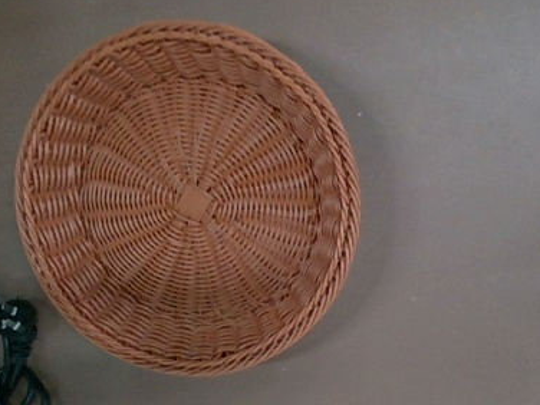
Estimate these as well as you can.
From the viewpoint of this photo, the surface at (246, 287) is 51.2 cm away.
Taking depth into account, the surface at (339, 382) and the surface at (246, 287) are 12.9 cm apart.
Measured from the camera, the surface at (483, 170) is 48.4 cm away.
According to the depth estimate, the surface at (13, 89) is 54.3 cm from the camera.
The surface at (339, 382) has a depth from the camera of 51.8 cm.
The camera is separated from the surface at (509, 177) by 48.1 cm.
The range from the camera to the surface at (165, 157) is 51.1 cm.
